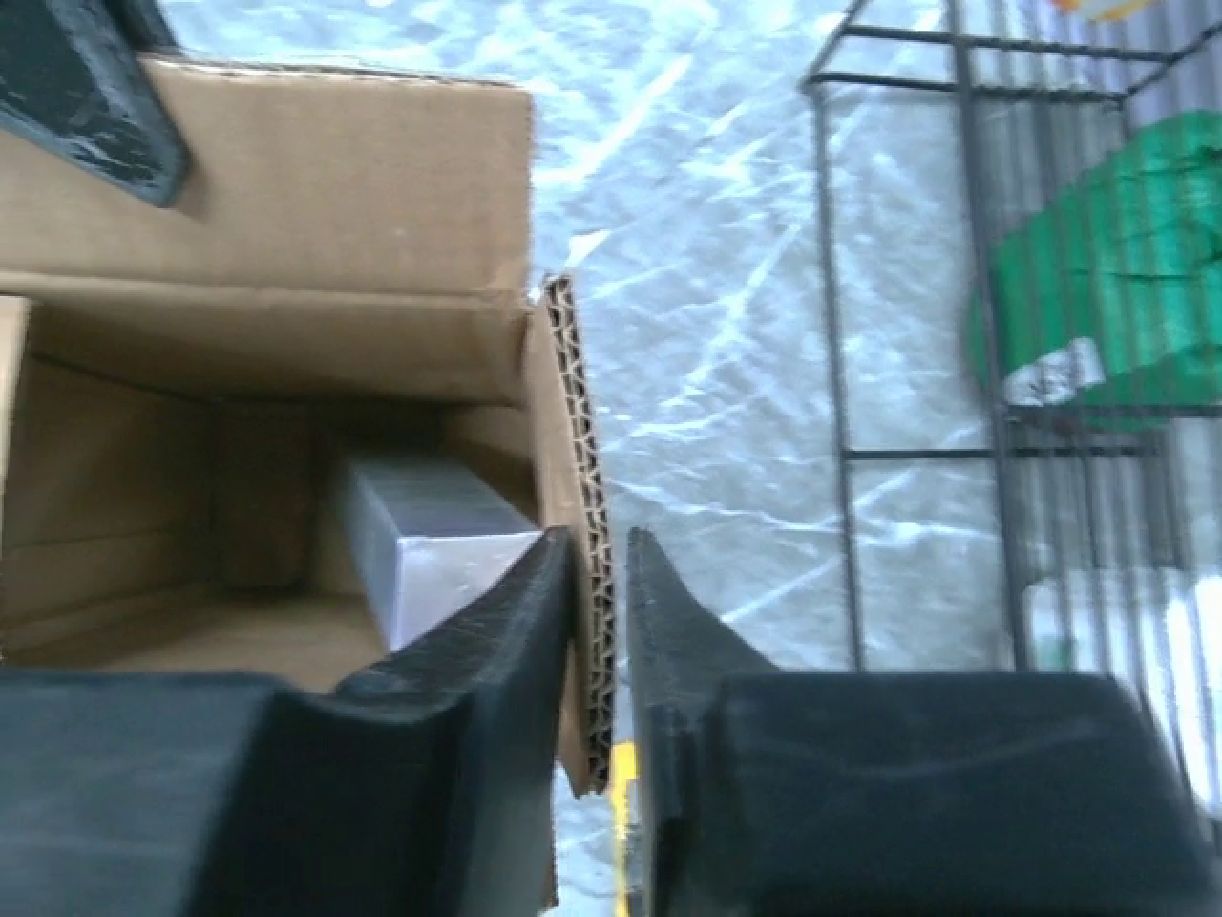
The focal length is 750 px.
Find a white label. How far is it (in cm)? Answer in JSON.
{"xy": [1066, 371], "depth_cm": 31.9}
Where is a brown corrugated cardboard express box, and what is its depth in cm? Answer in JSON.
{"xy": [337, 262], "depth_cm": 16.2}
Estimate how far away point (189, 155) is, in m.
0.144
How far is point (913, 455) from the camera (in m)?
0.405
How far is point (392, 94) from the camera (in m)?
0.140
